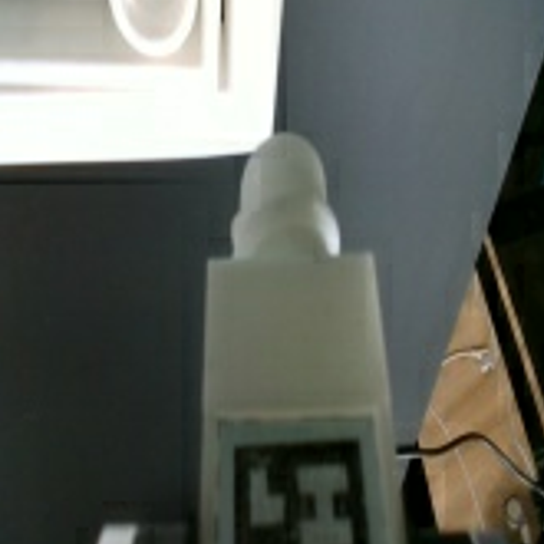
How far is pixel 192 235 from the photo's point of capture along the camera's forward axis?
0.288 metres

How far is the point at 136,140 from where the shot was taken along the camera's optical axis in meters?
0.220

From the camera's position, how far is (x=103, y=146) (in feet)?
0.720

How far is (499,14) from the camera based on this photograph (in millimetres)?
257

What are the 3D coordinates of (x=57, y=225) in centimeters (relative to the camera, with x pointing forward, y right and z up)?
(27.1, -11.2, 1.4)

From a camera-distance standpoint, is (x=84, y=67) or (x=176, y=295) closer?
(x=84, y=67)

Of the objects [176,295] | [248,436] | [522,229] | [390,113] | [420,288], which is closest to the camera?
[248,436]

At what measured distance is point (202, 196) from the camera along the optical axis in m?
0.277

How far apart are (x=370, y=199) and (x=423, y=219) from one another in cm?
3.6

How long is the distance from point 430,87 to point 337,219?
0.209 ft

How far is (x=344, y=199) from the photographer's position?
0.962 ft

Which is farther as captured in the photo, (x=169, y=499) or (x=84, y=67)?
(x=169, y=499)

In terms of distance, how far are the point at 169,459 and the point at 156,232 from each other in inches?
5.11

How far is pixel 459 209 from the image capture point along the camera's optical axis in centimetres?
31.1

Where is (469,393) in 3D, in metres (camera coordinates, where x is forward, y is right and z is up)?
(1.728, 0.652, -0.227)

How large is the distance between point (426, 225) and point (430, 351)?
7.4 centimetres

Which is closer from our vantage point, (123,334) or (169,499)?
(123,334)

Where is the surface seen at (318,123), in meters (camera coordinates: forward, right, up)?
(0.267, 0.024, 0.043)

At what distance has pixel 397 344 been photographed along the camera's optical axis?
35.7 cm

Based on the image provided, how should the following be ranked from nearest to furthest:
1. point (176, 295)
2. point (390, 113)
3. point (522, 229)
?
point (390, 113) < point (176, 295) < point (522, 229)

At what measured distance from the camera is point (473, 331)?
5.237 feet

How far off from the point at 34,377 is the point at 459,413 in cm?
165.8

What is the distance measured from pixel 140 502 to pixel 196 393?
0.283ft
